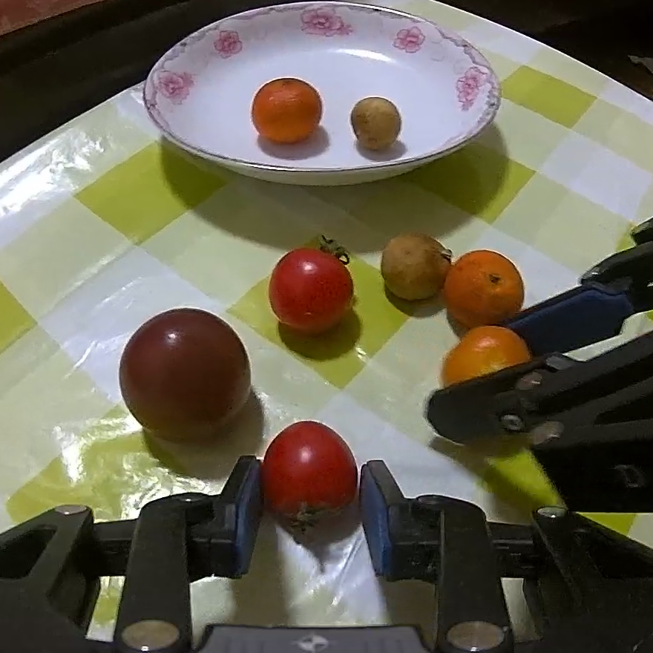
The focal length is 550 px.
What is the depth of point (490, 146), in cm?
27.8
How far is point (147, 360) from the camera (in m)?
0.159
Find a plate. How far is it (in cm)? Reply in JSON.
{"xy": [189, 81], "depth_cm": 28.7}
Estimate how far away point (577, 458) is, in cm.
9.4
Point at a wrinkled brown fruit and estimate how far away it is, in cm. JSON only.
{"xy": [413, 266], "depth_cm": 20.4}
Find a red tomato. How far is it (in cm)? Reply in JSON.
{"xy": [309, 470], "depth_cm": 14.4}
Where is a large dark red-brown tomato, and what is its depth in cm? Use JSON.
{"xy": [185, 374], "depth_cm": 16.0}
